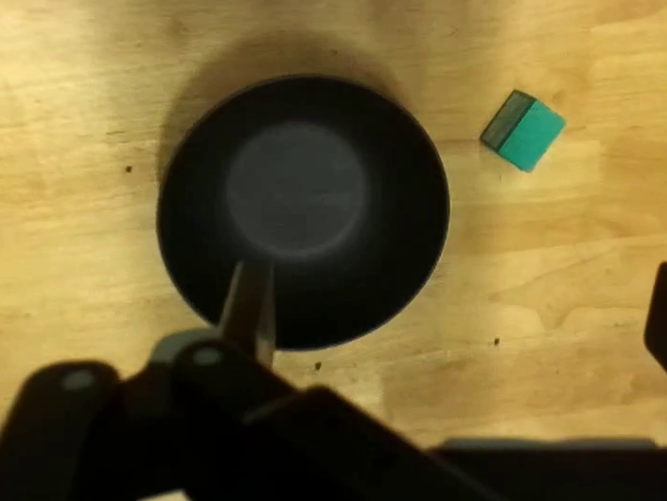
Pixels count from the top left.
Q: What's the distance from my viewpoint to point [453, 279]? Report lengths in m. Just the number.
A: 0.532
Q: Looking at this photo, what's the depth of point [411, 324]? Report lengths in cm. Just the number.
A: 54.2
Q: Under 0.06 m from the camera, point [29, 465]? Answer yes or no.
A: no
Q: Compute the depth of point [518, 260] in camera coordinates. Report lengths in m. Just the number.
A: 0.532
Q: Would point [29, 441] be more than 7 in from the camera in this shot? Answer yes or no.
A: no
